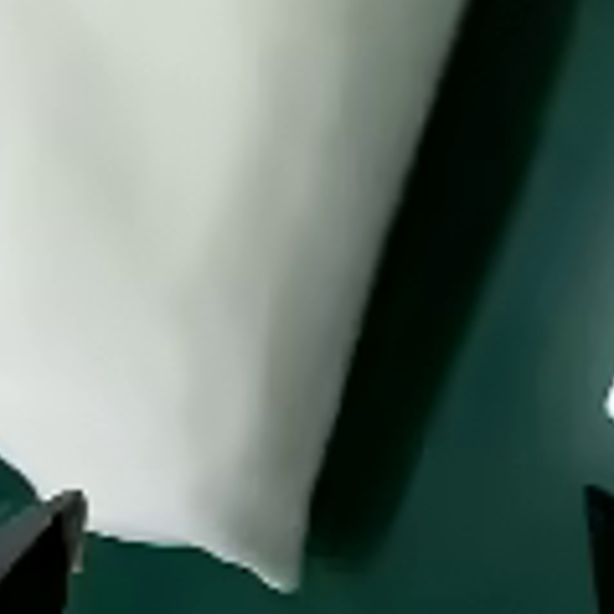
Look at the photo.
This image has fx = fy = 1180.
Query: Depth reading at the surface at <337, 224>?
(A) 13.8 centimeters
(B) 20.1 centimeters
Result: B
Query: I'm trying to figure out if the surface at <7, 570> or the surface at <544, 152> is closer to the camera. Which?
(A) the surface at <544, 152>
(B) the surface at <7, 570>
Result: B
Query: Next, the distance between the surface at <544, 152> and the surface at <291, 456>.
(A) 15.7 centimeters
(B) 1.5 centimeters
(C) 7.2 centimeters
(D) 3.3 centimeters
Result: C
